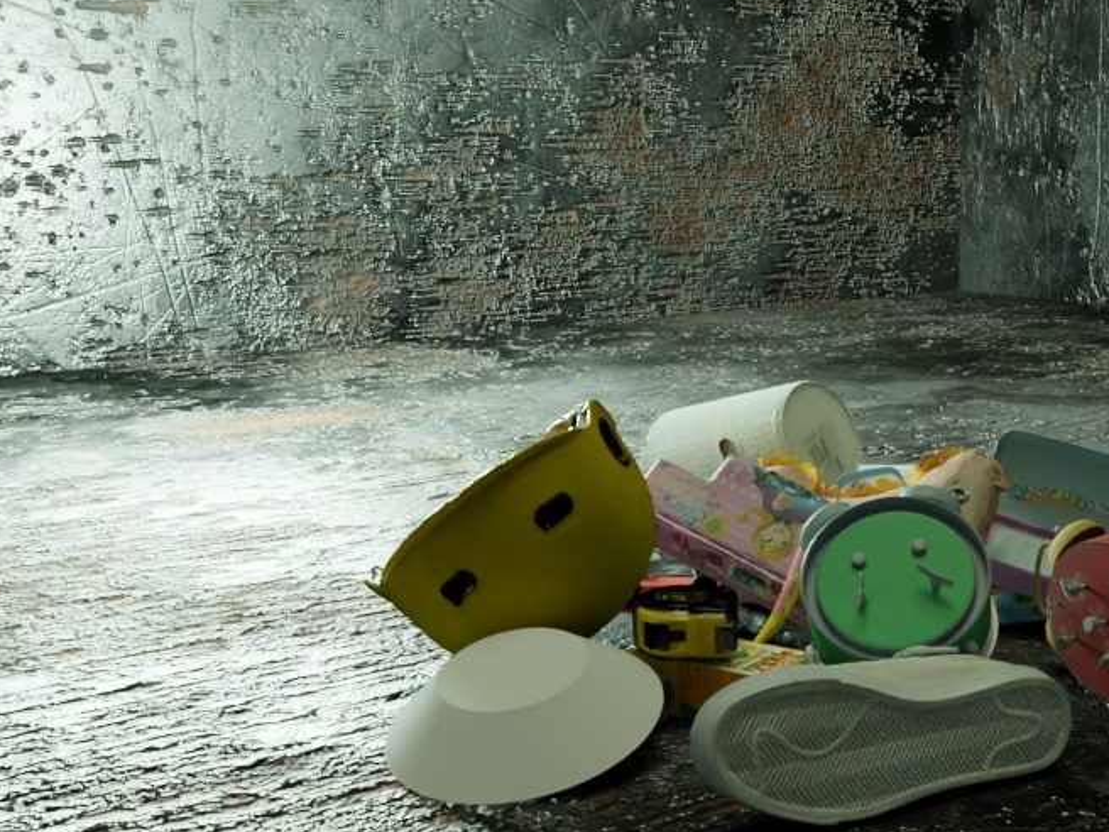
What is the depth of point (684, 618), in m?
1.001
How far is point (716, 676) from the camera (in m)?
1.010
